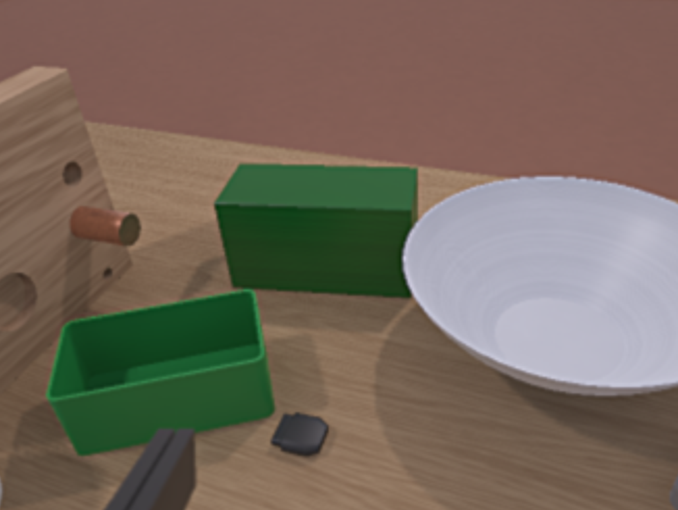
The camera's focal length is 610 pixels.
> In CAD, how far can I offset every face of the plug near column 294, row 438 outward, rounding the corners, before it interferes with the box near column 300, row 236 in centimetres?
11.5
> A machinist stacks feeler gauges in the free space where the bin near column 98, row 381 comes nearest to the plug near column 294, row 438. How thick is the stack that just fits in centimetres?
0.9
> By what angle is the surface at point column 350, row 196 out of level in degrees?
1
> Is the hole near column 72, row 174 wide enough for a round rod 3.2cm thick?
no
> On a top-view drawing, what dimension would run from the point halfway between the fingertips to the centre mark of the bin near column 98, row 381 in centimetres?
19.4
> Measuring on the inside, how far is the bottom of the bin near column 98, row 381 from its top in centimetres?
4.6
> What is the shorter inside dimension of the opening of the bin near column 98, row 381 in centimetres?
6.1
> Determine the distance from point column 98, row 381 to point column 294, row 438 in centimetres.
14.1
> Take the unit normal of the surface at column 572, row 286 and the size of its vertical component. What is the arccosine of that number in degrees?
40
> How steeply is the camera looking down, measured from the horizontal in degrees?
36
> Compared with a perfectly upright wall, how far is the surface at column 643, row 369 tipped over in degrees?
48
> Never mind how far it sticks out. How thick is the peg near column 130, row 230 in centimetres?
2.3
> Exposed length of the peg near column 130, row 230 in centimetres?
4.1
